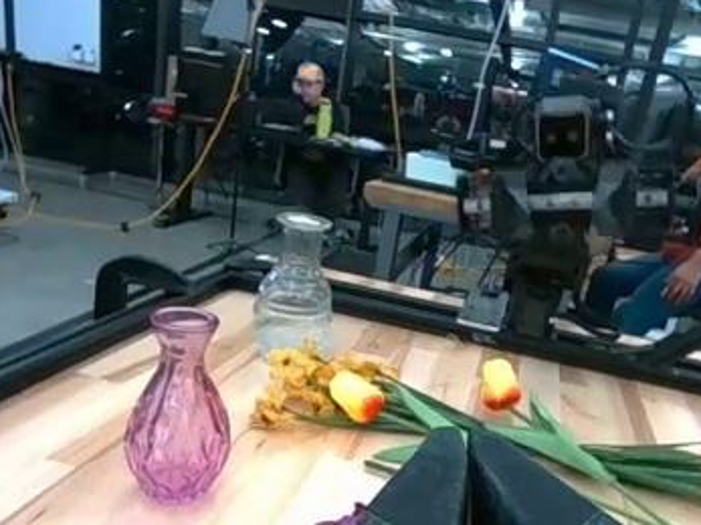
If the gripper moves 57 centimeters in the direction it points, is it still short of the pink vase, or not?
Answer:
no
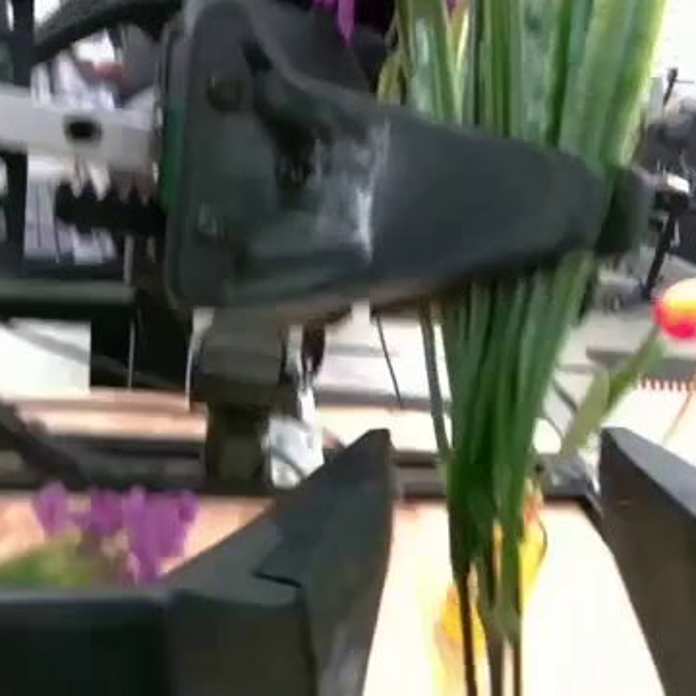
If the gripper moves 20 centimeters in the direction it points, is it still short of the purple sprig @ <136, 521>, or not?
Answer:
yes
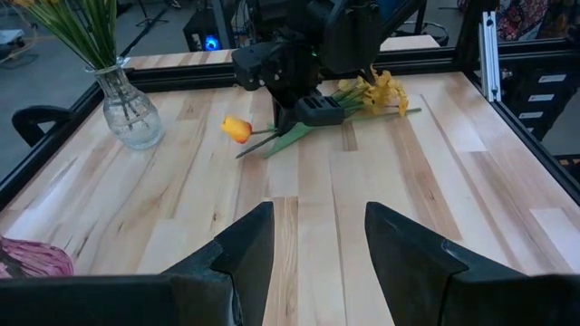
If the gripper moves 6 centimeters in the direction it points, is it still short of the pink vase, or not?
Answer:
yes
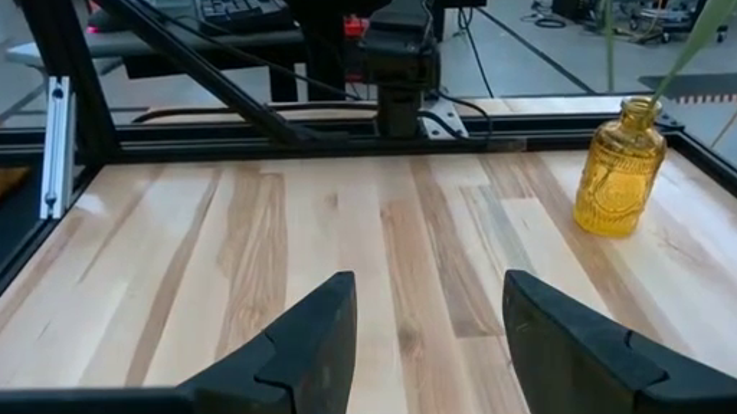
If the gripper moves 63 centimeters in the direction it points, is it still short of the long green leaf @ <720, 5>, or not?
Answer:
no
